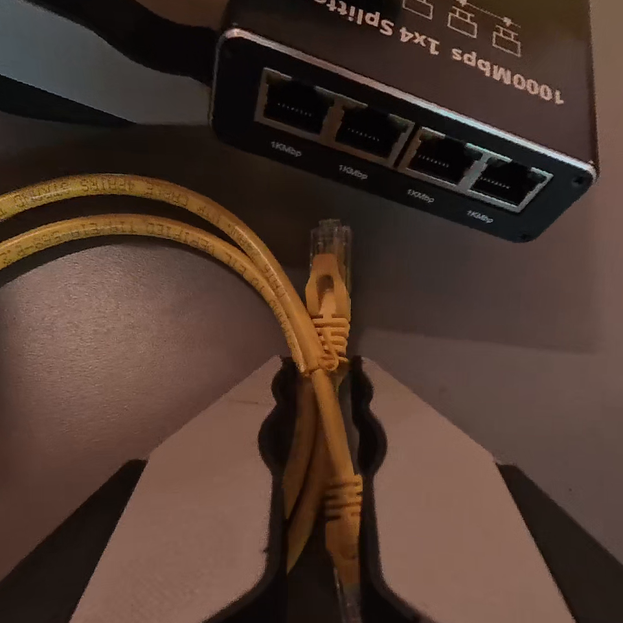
**Question:** How far into the scene is pixel <273, 548>, counting from the camera (mm)?
**Answer:** 72

**Question:** What's the depth to pixel <303, 364> (mm)?
**Answer:** 146

**Question:** how much farther is pixel <533, 475> compared to pixel <243, 524>
Measure in mm.
**Answer:** 66

**Question:** What's the as-the-crow-flies distance from pixel <278, 333> to pixel <303, 364> (mm)?
**Answer:** 17

**Question:** How far back from the lens is pixel <195, 30> (mm)?
**Answer:** 151

